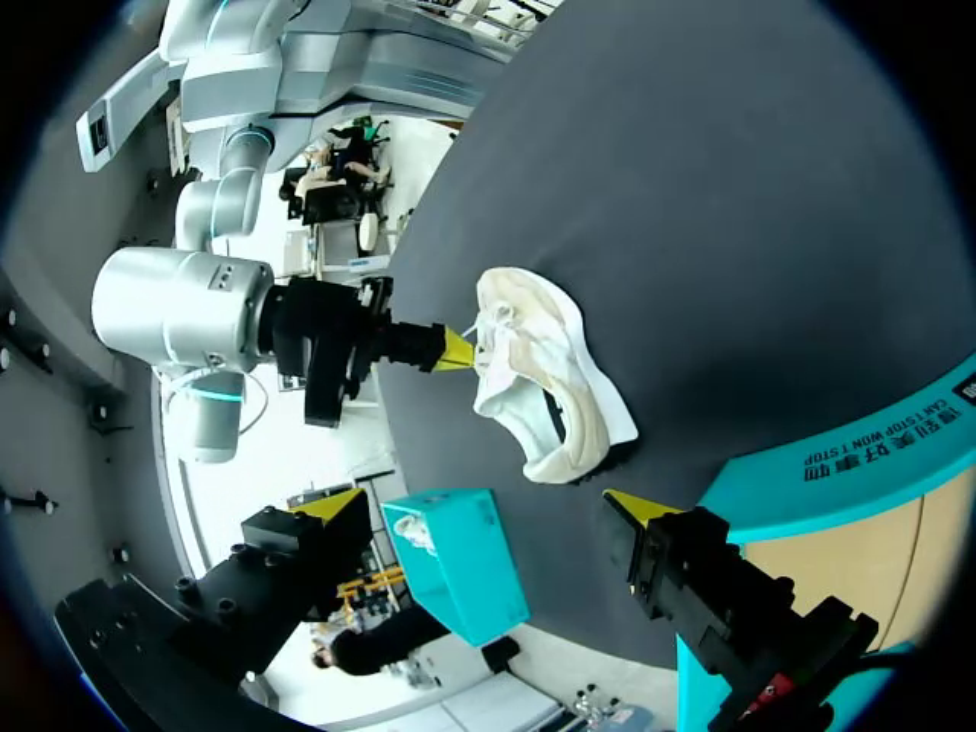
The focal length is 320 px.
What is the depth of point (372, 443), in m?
3.17
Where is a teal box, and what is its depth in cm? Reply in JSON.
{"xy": [465, 583], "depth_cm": 48.5}
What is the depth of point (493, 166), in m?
0.45
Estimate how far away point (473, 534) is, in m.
0.53
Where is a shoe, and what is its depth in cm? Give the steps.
Pixel: (520, 397)
Edge pixels: (474, 403), (587, 348)
Size in pixels = √((587 − 474)² + (403 − 348)²) = 126 px
Physical size ≈ 13.7 cm
Depth = focal length × physical size ÷ size in pixels = 320 × 13.7 ÷ 126 = 34.8 cm
